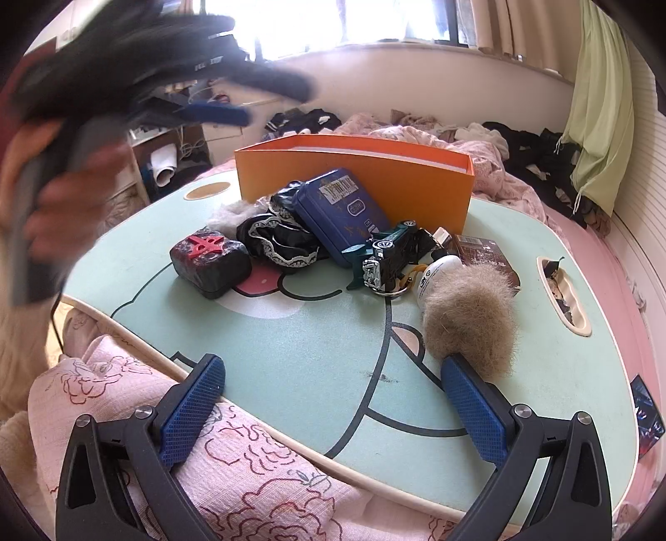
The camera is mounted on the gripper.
[request] Measured from the camera, is the blue tin located at (341, 208) farther than the tan fur ball located at (470, 316)? Answer yes or no.
[reply] Yes
[request] Can you tell how far the open orange box located at (354, 167) is from the camera, in m?
[reply] ~0.217 m
[request] The open orange box located at (354, 167) to the tan fur ball located at (470, 316), how far, in m?
[reply] ~0.167 m
[request] How far does the red emblem located at (203, 246) lie from the point of view of this shot, in m?
[reply] ~0.177 m
[request] Which one's nearer, the white bottle located at (437, 275) or the mint lap table located at (291, 341)?
[reply] The white bottle
[request] Tell me the distance from the viewpoint to the green toy car located at (383, 254). Answer in m.
[reply] ~0.162 m
